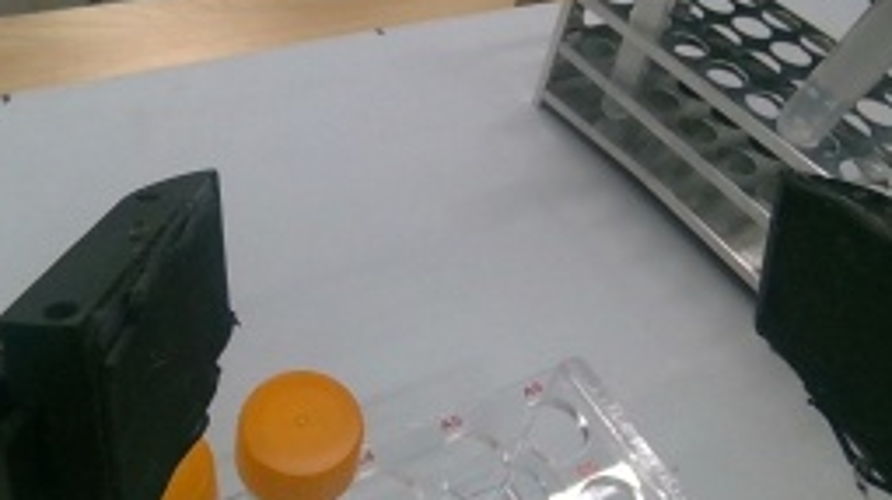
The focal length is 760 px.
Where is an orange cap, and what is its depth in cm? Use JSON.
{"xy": [299, 431], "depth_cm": 12.2}
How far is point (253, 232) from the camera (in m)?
0.32
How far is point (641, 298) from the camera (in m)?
0.32
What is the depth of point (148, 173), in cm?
33.2
